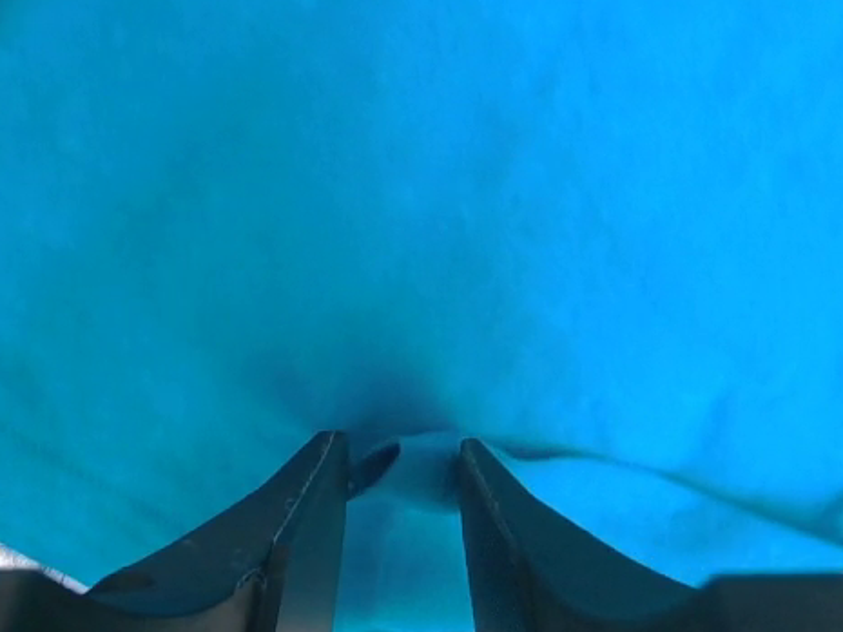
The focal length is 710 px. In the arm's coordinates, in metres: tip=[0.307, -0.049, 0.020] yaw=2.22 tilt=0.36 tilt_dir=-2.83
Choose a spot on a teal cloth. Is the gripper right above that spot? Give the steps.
Teal cloth: pixel (622, 203)
Going straight down, the gripper lands at: (396, 437)
Gap right in the picture ~ 0.043 m
Gap up in the picture ~ 0.049 m
Picture right, in the arm's axes = (cos(yaw), sin(yaw)) = (cos(2.22), sin(2.22)) = (-0.605, 0.797)
Picture up, in the arm's axes = (-sin(yaw), cos(yaw)) = (-0.797, -0.605)
Move = gap right * picture right + gap up * picture up = 0.043 * (-0.605, 0.797) + 0.049 * (-0.797, -0.605) = (-0.065, 0.005) m
New position = tip + move = (0.307, -0.049) + (-0.065, 0.005) = (0.242, -0.044) m
Length of the move = sqrt((-0.065)**2 + 0.005**2) = 0.065 m
Lined up (within 0.02 m)? 0.065 >= 0.02, so no
